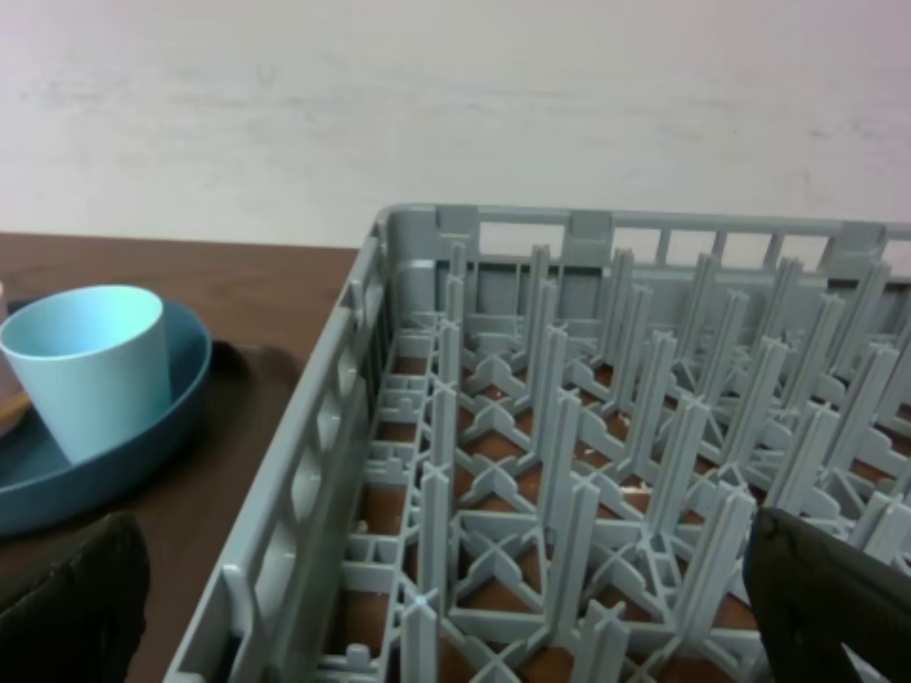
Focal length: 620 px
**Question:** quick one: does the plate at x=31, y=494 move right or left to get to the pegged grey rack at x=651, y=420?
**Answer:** right

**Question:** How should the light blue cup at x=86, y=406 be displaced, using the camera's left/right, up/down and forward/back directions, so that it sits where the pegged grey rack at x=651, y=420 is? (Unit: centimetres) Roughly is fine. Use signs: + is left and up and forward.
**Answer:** [-29, -1, 4]

